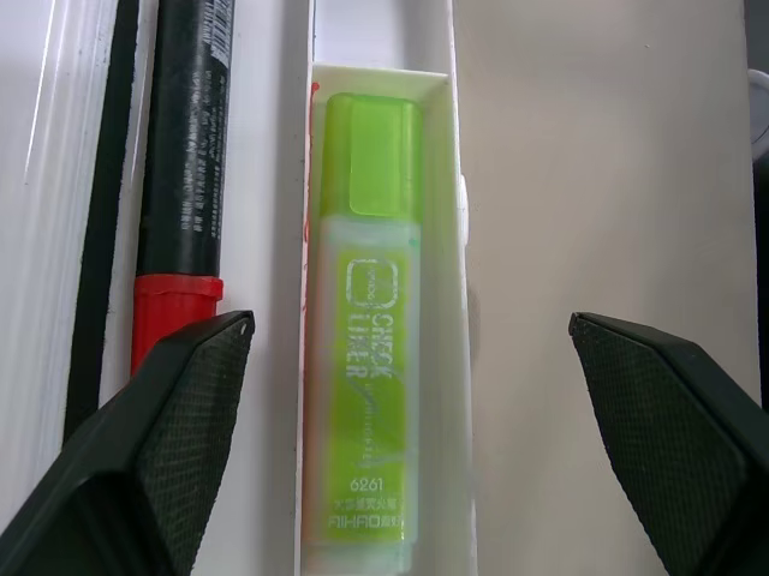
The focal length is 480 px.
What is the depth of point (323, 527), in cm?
10.8
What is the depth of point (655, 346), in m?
0.07
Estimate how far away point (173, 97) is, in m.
0.11
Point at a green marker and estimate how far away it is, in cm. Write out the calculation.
Position in the image: (362, 429)
Edges: (312, 334), (419, 336)
Size in pixels = √((419 − 312)² + (336 − 334)²) = 107 px
True size ≈ 2.6 cm
Distance = focal length × true size / size in pixels = 480 × 2.6 / 107 = 11.7 cm
